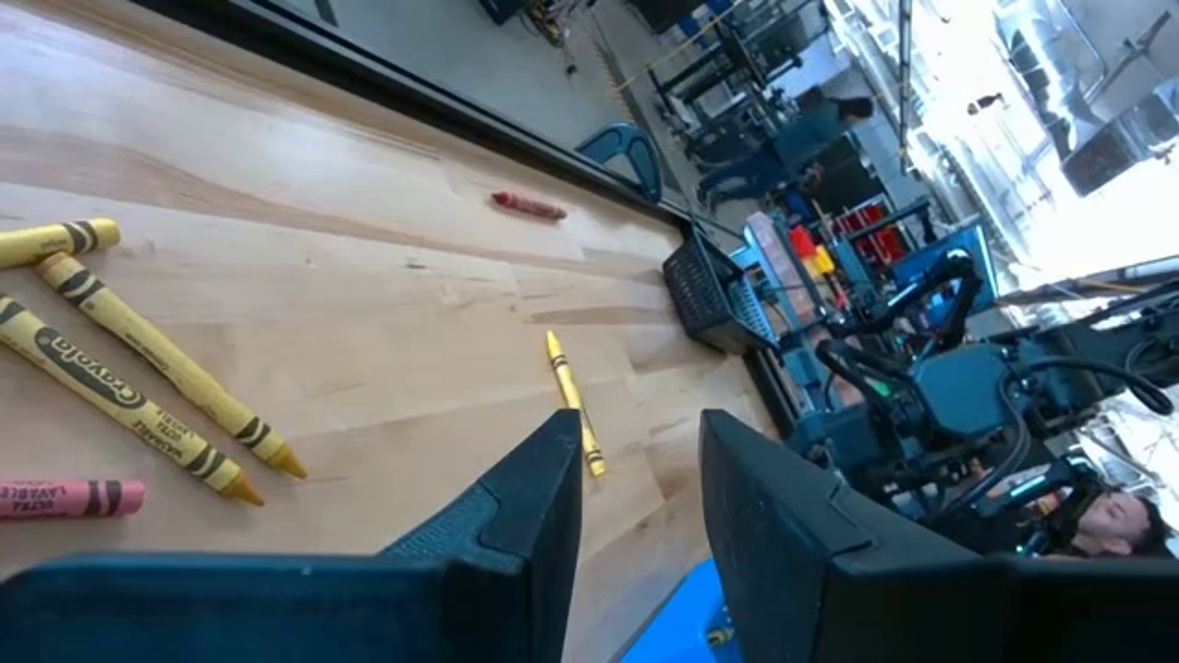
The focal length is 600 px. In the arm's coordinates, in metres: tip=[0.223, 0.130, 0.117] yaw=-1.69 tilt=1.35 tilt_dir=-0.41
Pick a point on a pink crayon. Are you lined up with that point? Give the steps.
Pink crayon: pixel (70, 498)
Where the gripper would land if lowered vertically: (245, 636)
Error right in the image ≈ -0.056 m
Error up in the image ≈ 0.011 m
Image right, in the arm's axes = (cos(yaw), sin(yaw)) = (cos(-1.69), sin(-1.69)) = (-0.119, -0.993)
Image up, in the arm's axes = (-sin(yaw), cos(yaw)) = (0.993, -0.119)
Move = error right × image right + error up × image up = -0.056 × (-0.119, -0.993) + 0.011 × (0.993, -0.119) = (0.018, 0.054) m
Goal = tip + move = (0.223, 0.130) + (0.018, 0.054) = (0.241, 0.184) m
Length of the move = √(0.018² + 0.054²) = 0.057 m
Lined up (within 0.02 m)? 0.057 ≥ 0.02, so no
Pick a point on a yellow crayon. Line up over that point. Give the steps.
Yellow crayon: pixel (63, 273)
Where the gripper would land if lowered vertically: (245, 636)
Error right in the image ≈ -0.092 m
Error up in the image ≈ 0.064 m
Image right, in the arm's axes = (cos(yaw), sin(yaw)) = (cos(-1.69), sin(-1.69)) = (-0.119, -0.993)
Image up, in the arm's axes = (-sin(yaw), cos(yaw)) = (0.993, -0.119)
Move = error right × image right + error up × image up = -0.092 × (-0.119, -0.993) + 0.064 × (0.993, -0.119) = (0.074, 0.084) m
Goal = tip + move = (0.223, 0.130) + (0.074, 0.084) = (0.297, 0.214) m
Length of the move = √(0.074² + 0.084²) = 0.112 m
Lined up already (within 0.02 m)? 0.112 ≥ 0.02, so no
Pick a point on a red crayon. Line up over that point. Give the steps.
Red crayon: pixel (505, 199)
Where the gripper would land if lowered vertically: (245, 636)
Error right in the image ≈ 0.041 m
Error up in the image ≈ 0.303 m
Image right, in the arm's axes = (cos(yaw), sin(yaw)) = (cos(-1.69), sin(-1.69)) = (-0.119, -0.993)
Image up, in the arm's axes = (-sin(yaw), cos(yaw)) = (0.993, -0.119)
Move = error right × image right + error up × image up = 0.041 × (-0.119, -0.993) + 0.303 × (0.993, -0.119) = (0.296, -0.077) m
Goal = tip + move = (0.223, 0.130) + (0.296, -0.077) = (0.519, 0.053) m
Length of the move = √(0.296² + (-0.077)²) = 0.306 m
Lined up already (within 0.02 m)? 0.306 ≥ 0.02, so no
